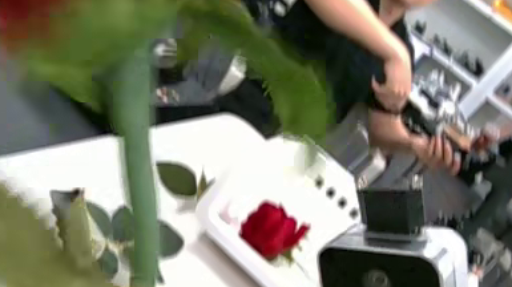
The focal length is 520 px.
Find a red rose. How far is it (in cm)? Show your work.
Pixel: (270, 233)
Edges: (254, 212), (293, 248)
Size in pixels = √((293 − 254)² + (248 − 212)²) = 53 px
Actual size ≈ 7.1 cm
Depth = focal length × actual size / size in pixels = 520 × 7.1 / 53 = 69.7 cm
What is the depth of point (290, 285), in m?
0.70
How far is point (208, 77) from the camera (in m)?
2.89
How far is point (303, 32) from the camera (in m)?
1.39
